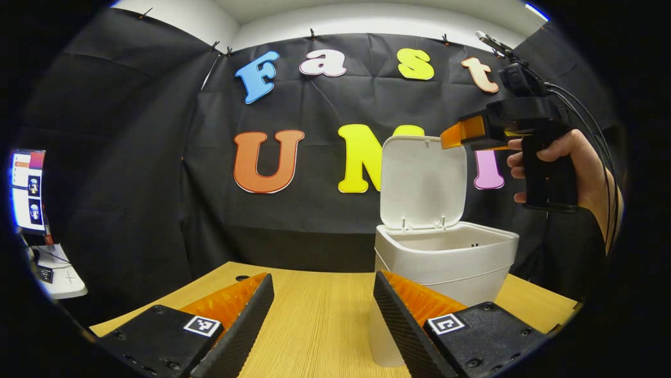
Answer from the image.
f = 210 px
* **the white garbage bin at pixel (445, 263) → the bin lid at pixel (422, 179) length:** 221 millimetres
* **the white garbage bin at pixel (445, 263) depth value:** 177 millimetres
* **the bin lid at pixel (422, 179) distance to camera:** 364 millimetres
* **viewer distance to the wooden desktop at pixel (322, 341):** 305 millimetres
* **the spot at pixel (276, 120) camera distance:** 776 millimetres
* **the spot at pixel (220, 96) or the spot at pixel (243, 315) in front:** the spot at pixel (243, 315)
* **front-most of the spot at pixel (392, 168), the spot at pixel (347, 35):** the spot at pixel (392, 168)
